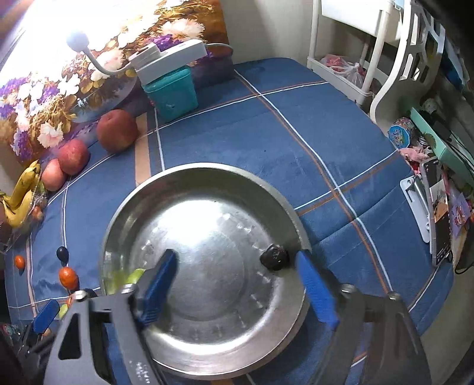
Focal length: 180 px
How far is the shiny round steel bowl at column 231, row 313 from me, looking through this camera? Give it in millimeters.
Around 166 mm.
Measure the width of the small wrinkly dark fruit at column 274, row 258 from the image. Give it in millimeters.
About 26 mm, judging by the image.
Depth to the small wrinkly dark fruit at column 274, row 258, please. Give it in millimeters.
That's 166 mm.
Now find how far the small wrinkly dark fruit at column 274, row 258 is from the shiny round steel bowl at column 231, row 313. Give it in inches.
3.0 in or so.
